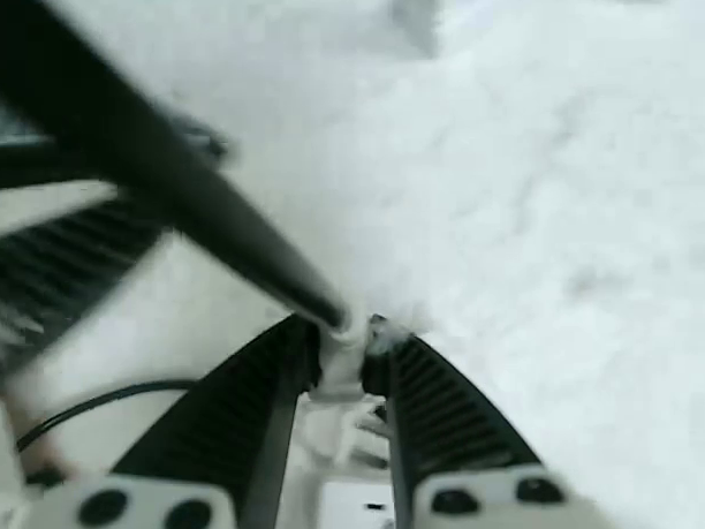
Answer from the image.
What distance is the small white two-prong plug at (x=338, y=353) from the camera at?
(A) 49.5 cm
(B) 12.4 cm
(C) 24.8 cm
B
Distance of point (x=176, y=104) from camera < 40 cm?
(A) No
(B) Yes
B
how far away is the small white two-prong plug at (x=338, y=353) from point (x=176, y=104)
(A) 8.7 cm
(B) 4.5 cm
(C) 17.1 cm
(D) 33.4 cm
C
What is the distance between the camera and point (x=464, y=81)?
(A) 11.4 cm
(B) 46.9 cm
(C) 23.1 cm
C
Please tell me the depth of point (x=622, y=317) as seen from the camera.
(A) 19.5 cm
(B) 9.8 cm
A
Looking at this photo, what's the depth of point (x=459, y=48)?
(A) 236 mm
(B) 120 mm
A
